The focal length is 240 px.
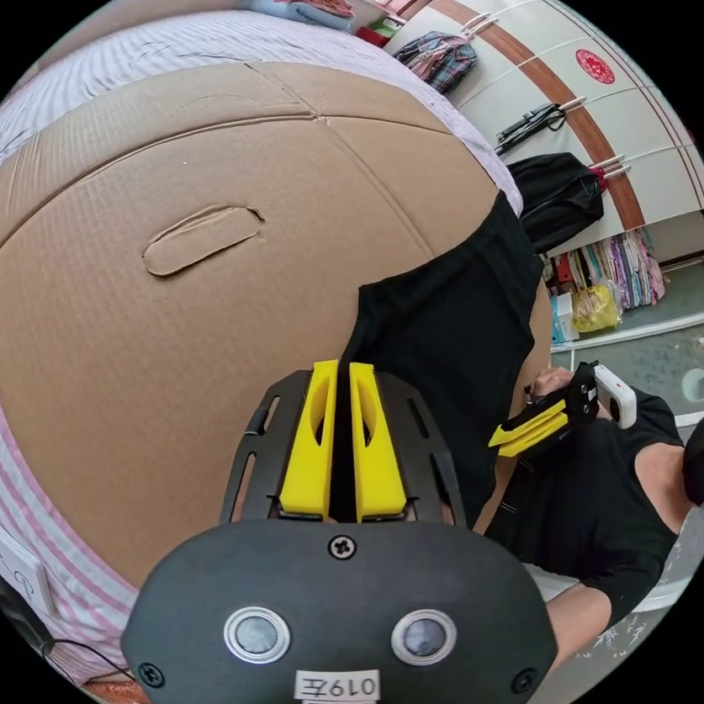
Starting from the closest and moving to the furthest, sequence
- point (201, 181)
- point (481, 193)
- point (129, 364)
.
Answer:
1. point (129, 364)
2. point (201, 181)
3. point (481, 193)

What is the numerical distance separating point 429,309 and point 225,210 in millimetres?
349

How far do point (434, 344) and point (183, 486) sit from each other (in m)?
0.40

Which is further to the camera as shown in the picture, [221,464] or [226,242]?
[226,242]

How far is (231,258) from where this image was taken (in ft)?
0.83

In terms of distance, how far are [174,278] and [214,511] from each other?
0.872ft

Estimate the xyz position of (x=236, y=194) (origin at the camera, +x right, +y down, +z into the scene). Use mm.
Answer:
(-157, -225, 268)

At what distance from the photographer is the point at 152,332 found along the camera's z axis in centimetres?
19.7

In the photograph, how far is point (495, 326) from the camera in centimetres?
52.5

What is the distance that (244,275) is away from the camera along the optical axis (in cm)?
25.9

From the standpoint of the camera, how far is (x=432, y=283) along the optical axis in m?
0.41

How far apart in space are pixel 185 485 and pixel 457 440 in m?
0.42

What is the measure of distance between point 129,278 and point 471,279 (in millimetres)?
612

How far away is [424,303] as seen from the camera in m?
0.39

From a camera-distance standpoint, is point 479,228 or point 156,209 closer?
point 156,209

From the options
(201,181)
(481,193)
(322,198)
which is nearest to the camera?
(201,181)

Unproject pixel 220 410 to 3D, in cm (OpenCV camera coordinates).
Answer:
(-13.8, 6.1, 22.1)

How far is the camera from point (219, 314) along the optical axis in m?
0.24

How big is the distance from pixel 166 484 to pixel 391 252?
461mm

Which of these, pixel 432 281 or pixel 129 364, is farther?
pixel 432 281

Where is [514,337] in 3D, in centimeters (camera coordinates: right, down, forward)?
(45.5, -4.5, 57.9)

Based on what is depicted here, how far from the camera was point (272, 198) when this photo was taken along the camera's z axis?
29.5 centimetres

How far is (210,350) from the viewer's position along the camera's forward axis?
22.7 cm
